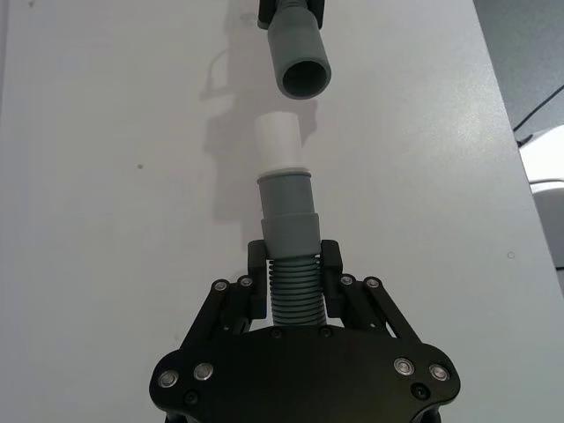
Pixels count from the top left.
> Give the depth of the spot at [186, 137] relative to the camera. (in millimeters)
Approximately 268mm.
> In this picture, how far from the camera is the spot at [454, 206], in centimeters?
Roughly 23.5cm from the viewpoint.
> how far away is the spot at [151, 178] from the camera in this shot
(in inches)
10.1in, roughly.
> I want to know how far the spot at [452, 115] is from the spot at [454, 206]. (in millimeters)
They're about 75mm apart.
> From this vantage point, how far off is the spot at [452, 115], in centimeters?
That's 26.0cm.
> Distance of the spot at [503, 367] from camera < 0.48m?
Yes
